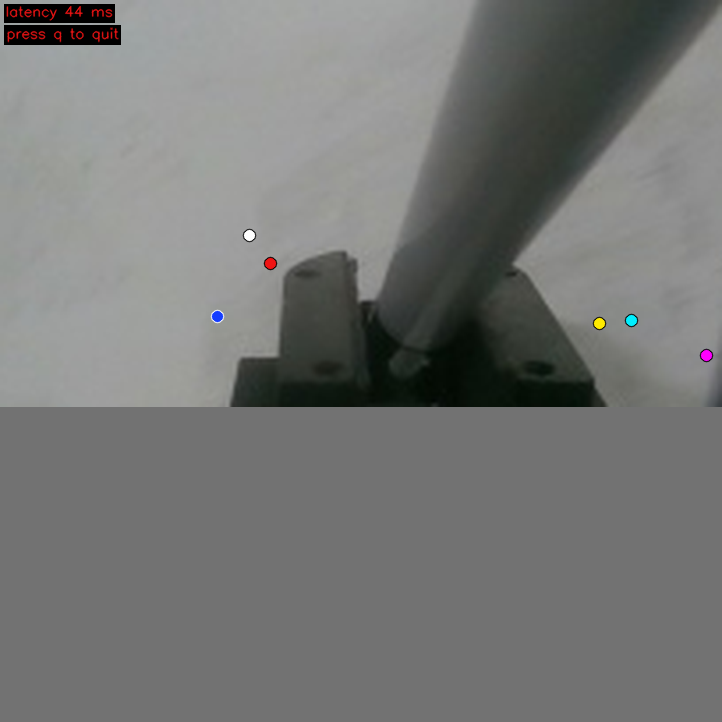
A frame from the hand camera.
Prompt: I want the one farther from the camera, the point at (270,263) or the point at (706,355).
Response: the point at (270,263)

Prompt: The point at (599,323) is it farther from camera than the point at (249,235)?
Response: no

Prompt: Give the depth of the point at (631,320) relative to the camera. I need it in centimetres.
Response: 11.3 centimetres

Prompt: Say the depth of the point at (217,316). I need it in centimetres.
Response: 14.9 centimetres

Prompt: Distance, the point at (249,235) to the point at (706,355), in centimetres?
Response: 8.5 centimetres

